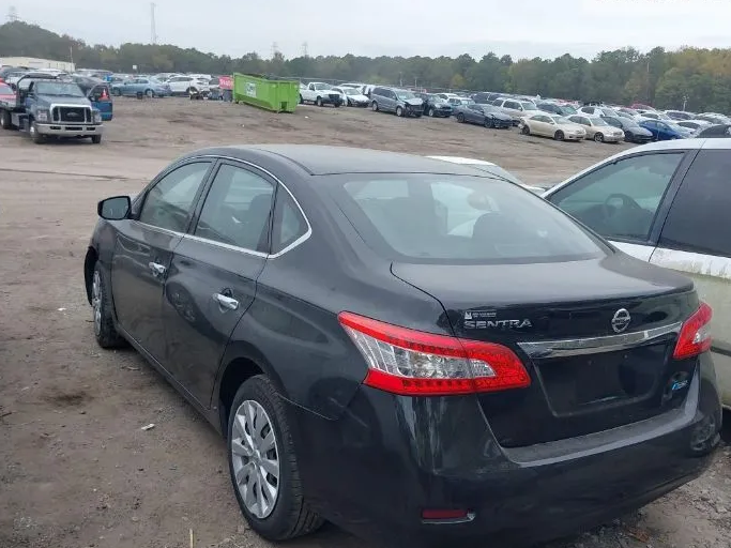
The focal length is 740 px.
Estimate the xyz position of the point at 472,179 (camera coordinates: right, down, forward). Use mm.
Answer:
(572, -505, 3959)

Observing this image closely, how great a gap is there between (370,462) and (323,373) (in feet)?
1.23

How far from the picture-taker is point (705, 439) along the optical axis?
303 centimetres

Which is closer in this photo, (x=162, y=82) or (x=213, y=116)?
(x=213, y=116)

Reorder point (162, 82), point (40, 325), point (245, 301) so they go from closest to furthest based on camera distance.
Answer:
point (245, 301), point (40, 325), point (162, 82)

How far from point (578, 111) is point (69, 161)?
33.5 metres

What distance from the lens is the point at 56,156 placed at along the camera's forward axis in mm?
21692

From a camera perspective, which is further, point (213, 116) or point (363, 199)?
point (213, 116)

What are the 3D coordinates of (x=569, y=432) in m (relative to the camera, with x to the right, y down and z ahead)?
(0.75, 0.58, 2.68)

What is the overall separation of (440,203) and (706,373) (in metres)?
1.41

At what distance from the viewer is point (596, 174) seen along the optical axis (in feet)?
16.9

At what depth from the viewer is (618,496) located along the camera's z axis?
2770mm

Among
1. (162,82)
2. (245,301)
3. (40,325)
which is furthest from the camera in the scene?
(162,82)

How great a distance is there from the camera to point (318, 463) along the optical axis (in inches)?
109

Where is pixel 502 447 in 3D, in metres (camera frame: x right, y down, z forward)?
(0.48, 0.61, 2.55)

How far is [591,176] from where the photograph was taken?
17.1ft

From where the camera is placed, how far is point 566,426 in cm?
267

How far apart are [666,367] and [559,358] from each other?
61 centimetres

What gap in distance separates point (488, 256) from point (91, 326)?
13.6 ft

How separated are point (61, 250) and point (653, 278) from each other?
780cm

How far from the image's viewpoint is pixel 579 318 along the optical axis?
2625 mm

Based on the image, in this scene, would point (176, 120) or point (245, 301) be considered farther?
point (176, 120)

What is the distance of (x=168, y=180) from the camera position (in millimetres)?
4731
